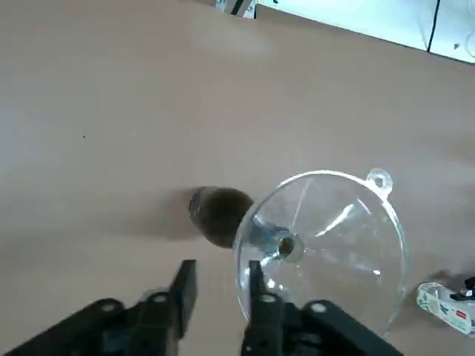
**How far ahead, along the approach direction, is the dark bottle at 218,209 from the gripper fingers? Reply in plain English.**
Something like 23 cm.

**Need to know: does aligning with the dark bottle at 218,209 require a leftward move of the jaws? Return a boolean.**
True

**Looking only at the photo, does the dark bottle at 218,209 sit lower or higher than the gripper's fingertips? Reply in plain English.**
In the photo, the dark bottle at 218,209 appears higher than the gripper's fingertips.

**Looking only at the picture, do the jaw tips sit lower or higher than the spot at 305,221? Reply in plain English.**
The jaw tips are lower in the picture.

